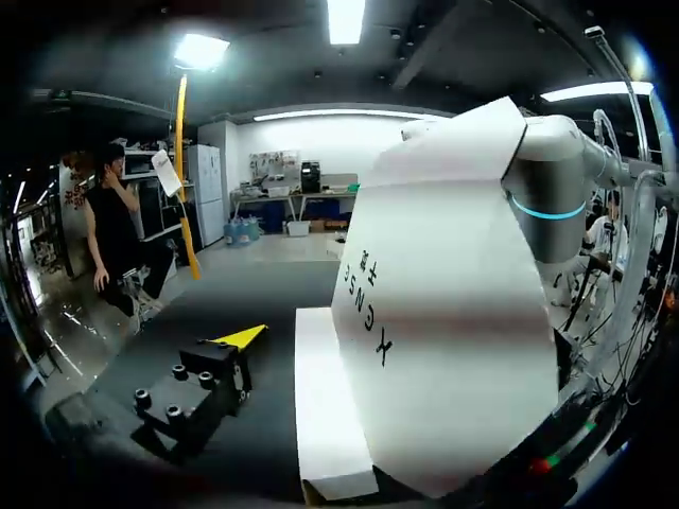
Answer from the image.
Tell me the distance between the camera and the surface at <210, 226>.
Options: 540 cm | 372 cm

372 cm

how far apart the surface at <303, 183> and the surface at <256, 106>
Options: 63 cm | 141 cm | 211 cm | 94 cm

211 cm

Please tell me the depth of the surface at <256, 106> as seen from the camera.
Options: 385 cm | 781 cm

385 cm

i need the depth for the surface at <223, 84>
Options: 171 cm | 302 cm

302 cm

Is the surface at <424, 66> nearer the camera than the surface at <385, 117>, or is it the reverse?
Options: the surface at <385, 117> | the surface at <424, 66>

the surface at <424, 66>

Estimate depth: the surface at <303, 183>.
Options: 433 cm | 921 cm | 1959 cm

433 cm

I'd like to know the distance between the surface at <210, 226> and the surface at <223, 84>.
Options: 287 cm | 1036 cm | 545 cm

287 cm

